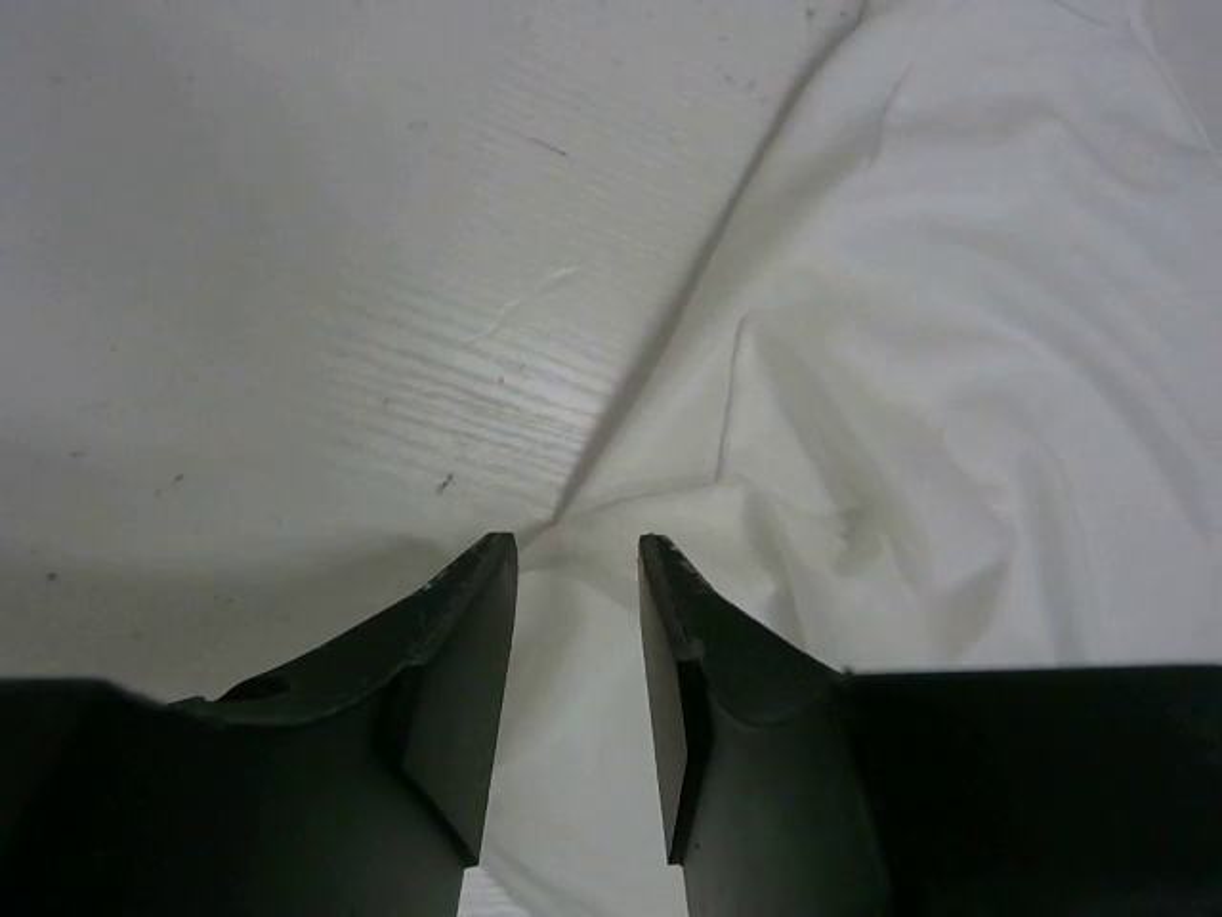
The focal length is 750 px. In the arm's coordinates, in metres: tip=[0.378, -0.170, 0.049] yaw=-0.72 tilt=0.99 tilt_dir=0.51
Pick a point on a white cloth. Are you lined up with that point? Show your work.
White cloth: pixel (923, 428)
Going straight down, the gripper lands at: (509, 541)
Offset right in the image ≈ 0.141 m
Offset up in the image ≈ 0.030 m
Image right, in the arm's axes = (cos(yaw), sin(yaw)) = (cos(-0.72), sin(-0.72)) = (0.752, -0.659)
Image up, in the arm's axes = (-sin(yaw), cos(yaw)) = (0.659, 0.752)
Move = offset right × image right + offset up × image up = 0.141 × (0.752, -0.659) + 0.030 × (0.659, 0.752) = (0.126, -0.070) m
Target = tip + move = (0.378, -0.170) + (0.126, -0.070) = (0.504, -0.240) m
Distance to move = √(0.126² + (-0.070)²) = 0.144 m
Lined up (within 0.02 m)? 0.144 ≥ 0.02, so no
